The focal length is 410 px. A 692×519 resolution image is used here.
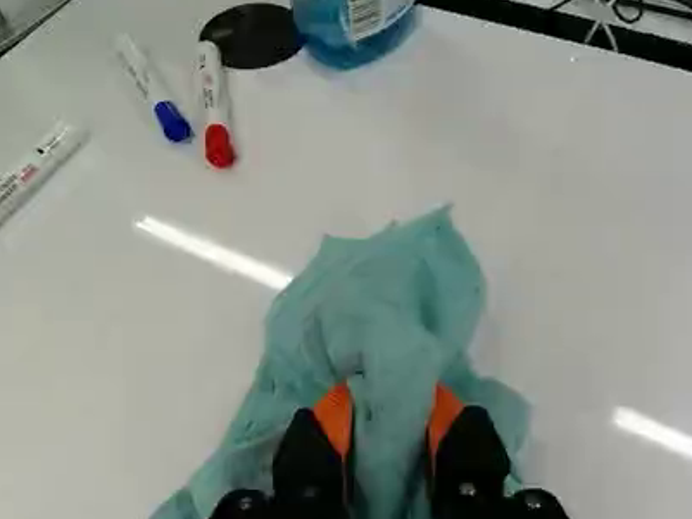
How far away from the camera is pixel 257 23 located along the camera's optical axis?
396mm

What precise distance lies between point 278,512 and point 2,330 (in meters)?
0.23

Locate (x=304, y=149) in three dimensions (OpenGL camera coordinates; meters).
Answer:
(-0.028, 0.076, -0.312)

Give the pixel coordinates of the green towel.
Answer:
(387, 311)

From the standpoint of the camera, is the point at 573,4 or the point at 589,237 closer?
the point at 589,237

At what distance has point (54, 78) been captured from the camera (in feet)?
1.24

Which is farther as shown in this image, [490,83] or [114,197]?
[490,83]

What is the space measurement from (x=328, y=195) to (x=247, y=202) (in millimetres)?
53

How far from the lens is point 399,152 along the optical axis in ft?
0.99

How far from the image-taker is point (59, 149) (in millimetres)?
318

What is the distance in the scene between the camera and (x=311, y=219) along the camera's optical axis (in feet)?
0.90

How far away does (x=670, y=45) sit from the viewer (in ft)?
1.14

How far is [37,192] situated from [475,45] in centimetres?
34.7

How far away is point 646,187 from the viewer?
0.27m

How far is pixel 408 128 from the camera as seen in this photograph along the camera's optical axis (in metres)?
0.32

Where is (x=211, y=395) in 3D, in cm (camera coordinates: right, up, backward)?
(-7.0, -7.2, -21.5)

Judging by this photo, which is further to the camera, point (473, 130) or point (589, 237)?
point (473, 130)

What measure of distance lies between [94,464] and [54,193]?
0.19 meters
